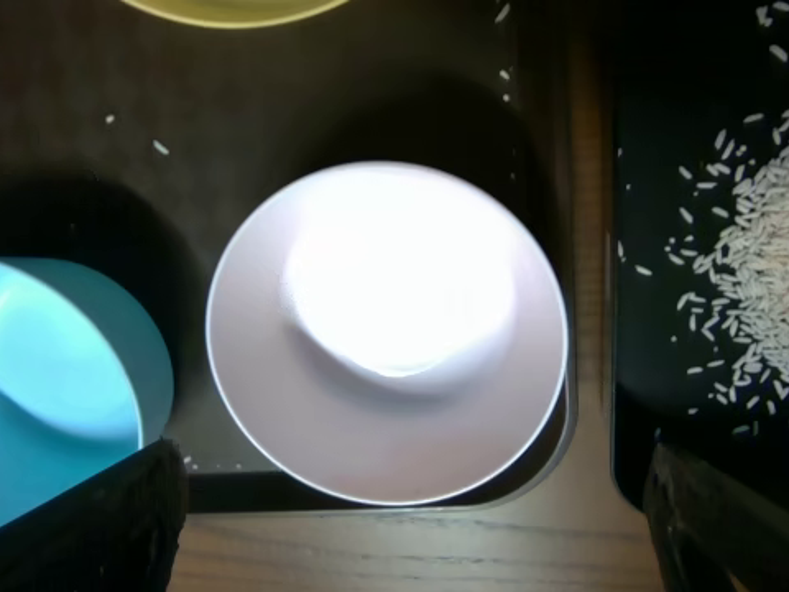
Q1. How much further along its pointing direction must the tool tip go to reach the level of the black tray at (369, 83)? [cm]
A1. 14.0 cm

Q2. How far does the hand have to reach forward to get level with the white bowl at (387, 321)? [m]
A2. 0.123 m

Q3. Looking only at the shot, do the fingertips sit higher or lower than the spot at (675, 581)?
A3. higher

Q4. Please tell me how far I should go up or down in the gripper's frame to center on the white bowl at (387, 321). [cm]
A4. down by 3.1 cm

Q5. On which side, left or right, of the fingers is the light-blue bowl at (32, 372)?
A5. left

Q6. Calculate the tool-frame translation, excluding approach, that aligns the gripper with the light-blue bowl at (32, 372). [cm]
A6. left by 17.4 cm, then down by 6.2 cm

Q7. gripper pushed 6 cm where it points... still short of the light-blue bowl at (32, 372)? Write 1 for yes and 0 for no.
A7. 1

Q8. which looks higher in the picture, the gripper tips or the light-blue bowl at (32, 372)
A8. the light-blue bowl at (32, 372)

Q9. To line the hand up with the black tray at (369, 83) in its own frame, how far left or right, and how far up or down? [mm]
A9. left by 16 mm, then up by 60 mm

